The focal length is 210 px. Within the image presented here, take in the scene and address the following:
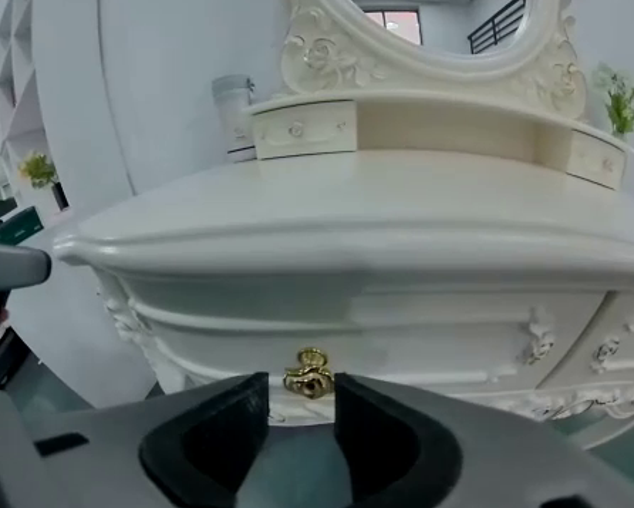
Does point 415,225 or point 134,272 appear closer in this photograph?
point 415,225

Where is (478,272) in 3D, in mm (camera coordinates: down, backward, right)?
(6, -66, 57)

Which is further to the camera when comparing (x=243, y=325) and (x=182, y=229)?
(x=243, y=325)

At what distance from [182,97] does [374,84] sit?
19.58 inches

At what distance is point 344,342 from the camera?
109 mm

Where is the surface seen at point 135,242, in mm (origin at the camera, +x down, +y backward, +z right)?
(-7, -83, -88)

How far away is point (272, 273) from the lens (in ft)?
0.265

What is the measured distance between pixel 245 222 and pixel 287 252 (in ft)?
0.068

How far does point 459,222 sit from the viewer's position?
2.62 inches

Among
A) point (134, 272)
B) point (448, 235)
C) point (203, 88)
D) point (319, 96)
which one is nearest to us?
point (448, 235)

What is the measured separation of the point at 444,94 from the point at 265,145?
0.294 metres

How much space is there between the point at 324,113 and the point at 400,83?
0.612 feet

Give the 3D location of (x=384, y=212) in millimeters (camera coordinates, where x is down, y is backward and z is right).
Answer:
(-15, -74, 24)

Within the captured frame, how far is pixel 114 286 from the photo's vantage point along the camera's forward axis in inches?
6.70

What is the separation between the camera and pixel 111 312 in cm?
19.2

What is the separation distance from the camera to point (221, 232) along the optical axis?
76mm

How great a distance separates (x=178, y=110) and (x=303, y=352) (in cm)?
70.0

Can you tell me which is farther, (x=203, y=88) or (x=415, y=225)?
(x=203, y=88)

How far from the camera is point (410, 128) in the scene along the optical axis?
328mm

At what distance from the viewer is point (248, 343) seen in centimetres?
11.2

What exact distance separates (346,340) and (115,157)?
930mm

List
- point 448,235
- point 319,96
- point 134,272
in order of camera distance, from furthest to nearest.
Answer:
point 319,96 > point 134,272 > point 448,235

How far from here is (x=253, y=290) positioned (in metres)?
0.098
